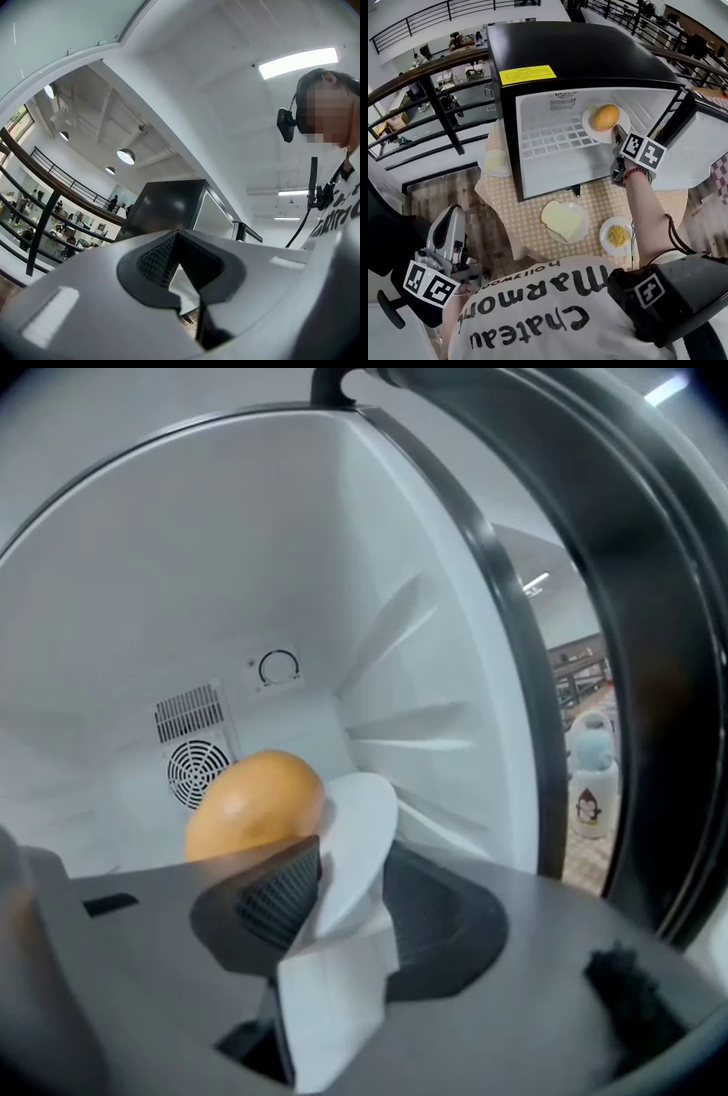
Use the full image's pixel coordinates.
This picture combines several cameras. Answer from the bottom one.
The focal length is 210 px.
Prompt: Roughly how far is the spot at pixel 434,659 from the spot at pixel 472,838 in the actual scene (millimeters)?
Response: approx 64 millimeters

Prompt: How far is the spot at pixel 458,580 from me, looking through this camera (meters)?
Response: Around 0.047 meters.

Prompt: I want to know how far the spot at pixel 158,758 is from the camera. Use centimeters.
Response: It's roughly 18.0 centimeters from the lens.

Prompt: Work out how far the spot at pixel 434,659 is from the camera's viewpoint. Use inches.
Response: Maybe 2.6 inches.

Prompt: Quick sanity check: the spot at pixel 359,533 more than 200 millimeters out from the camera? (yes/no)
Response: no

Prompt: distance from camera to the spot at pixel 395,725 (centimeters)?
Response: The camera is 10.6 centimeters from the spot at pixel 395,725.

